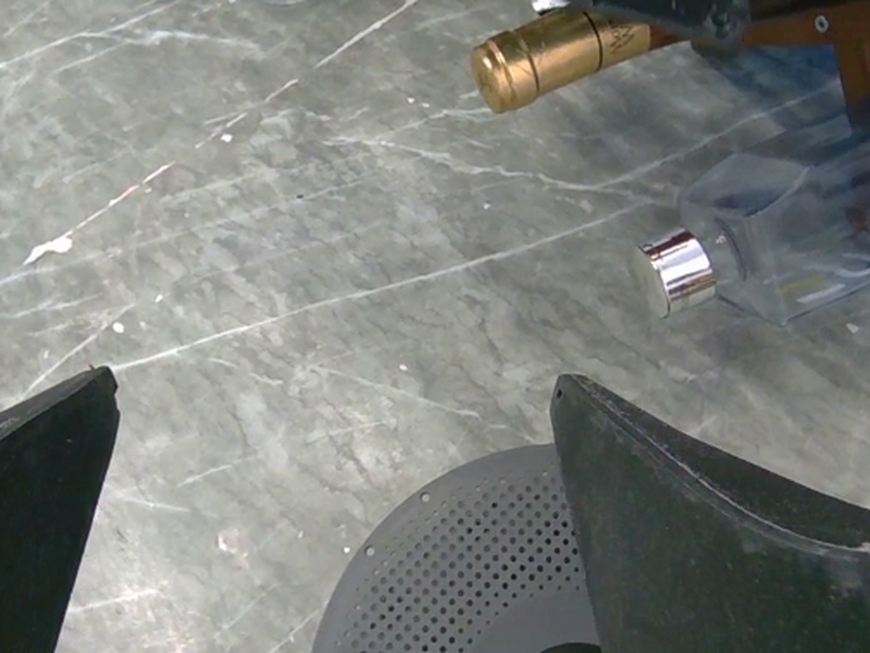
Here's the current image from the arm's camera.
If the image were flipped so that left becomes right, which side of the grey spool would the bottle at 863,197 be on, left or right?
Left.
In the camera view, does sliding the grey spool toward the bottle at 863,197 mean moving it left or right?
Right.
